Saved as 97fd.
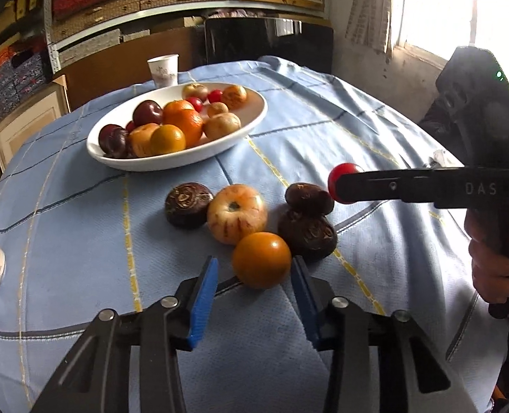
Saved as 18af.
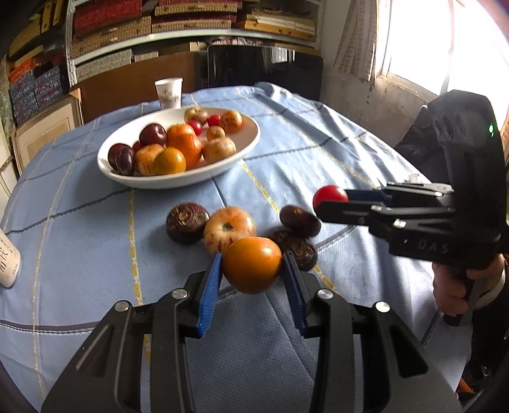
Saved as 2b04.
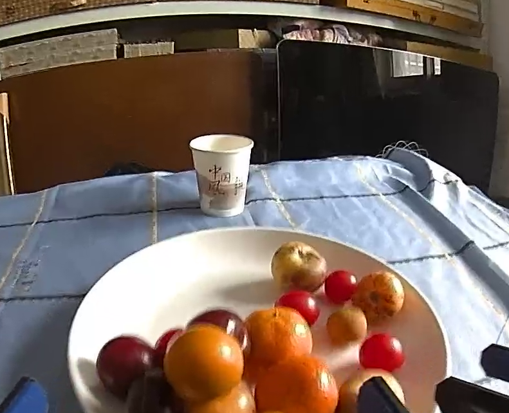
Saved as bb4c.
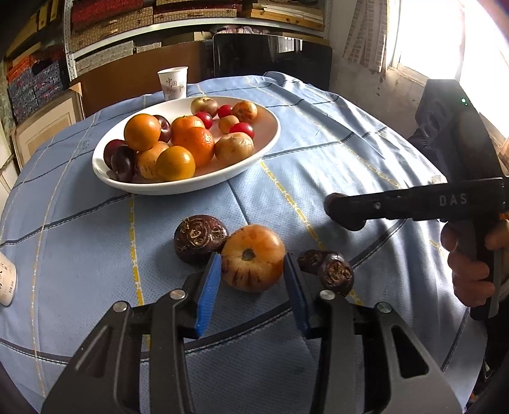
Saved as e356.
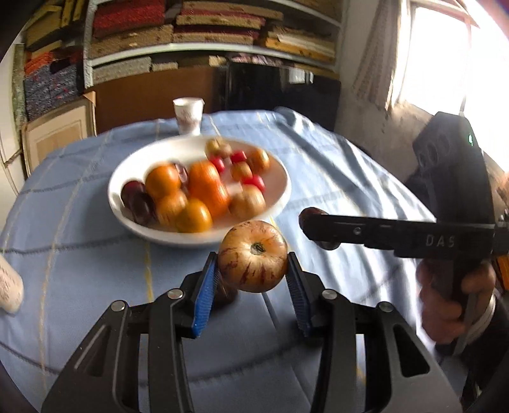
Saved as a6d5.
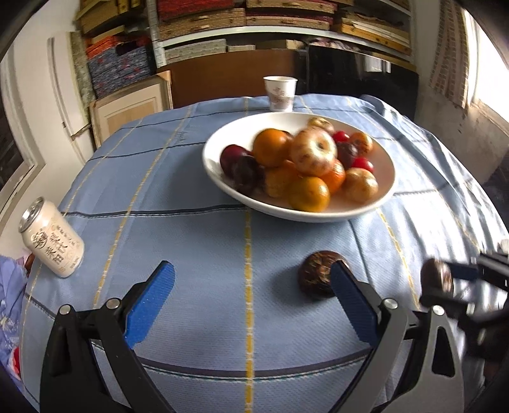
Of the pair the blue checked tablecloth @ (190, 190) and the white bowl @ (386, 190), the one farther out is the blue checked tablecloth.
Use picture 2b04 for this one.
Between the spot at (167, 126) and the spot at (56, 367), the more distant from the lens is the spot at (167, 126).
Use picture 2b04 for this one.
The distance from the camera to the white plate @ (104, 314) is 25.9 centimeters.
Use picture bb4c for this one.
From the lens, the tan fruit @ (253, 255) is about 12.3 centimeters away.
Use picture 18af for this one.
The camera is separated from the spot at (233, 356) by 11.0 centimeters.
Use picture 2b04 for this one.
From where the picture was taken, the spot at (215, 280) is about 33.4 centimeters away.
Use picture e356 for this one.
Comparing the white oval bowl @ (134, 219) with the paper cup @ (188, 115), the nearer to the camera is the white oval bowl.
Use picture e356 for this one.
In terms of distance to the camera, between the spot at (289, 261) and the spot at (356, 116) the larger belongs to the spot at (356, 116).
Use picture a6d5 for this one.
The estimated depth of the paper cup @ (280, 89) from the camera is 37.2 centimeters.
